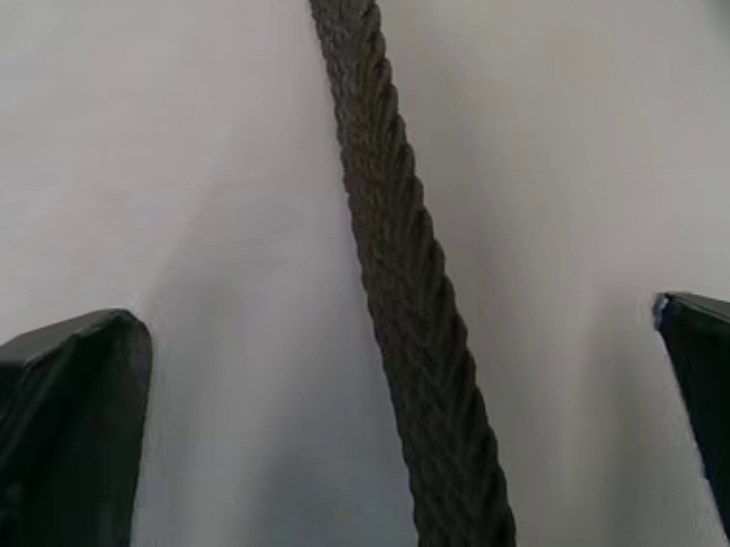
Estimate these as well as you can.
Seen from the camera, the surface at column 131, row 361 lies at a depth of 95 millimetres.
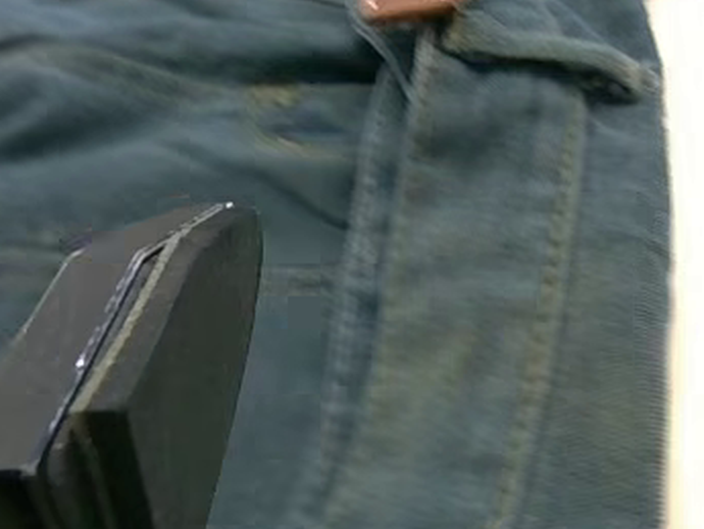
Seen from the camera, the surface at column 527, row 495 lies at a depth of 145 millimetres.
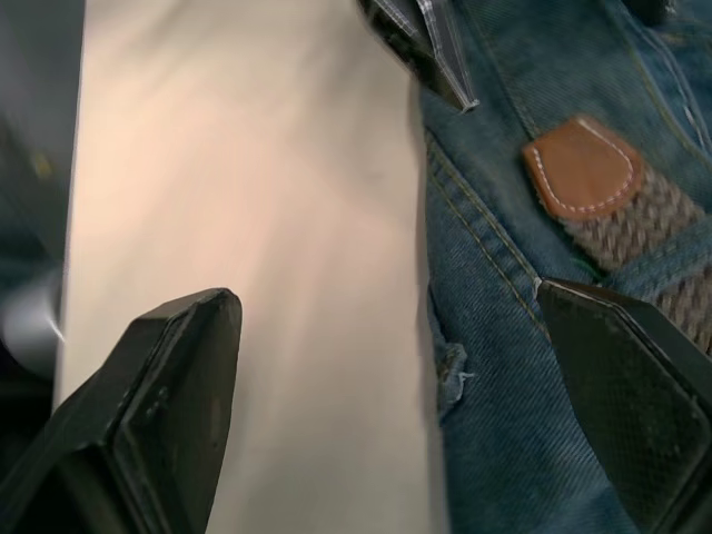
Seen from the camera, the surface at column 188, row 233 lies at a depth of 182 millimetres.
